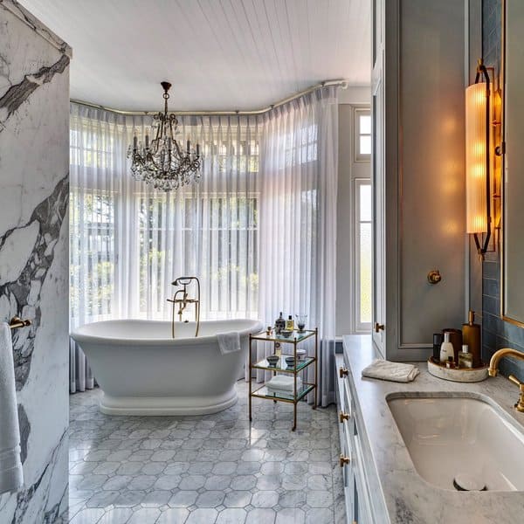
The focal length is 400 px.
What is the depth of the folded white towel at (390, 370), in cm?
150.7
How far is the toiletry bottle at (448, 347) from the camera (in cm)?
156.2
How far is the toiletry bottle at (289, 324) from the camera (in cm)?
347.7
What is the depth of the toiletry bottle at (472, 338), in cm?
160.4
